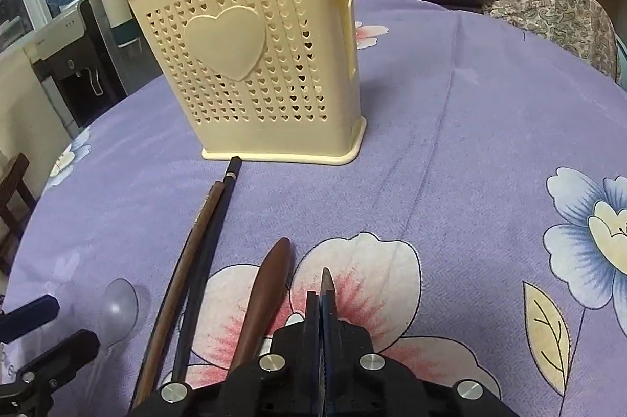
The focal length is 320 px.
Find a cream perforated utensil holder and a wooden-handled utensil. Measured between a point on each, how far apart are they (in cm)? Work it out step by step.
Cream perforated utensil holder: pixel (257, 70), depth: about 17.4 cm
Wooden-handled utensil: pixel (267, 295), depth: about 14.9 cm
Difference across the image: about 12.9 cm
Depth difference = 17.4 - 14.9 = 2.5 cm
Total distance = sqrt(difference across the image^2 + depth difference^2) = sqrt(12.9^2 + 2.5^2) = 13.1 cm
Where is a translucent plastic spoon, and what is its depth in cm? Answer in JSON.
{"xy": [119, 305], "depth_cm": 16.3}
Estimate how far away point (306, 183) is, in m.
0.211
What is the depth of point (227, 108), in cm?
20.6
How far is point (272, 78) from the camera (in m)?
0.179
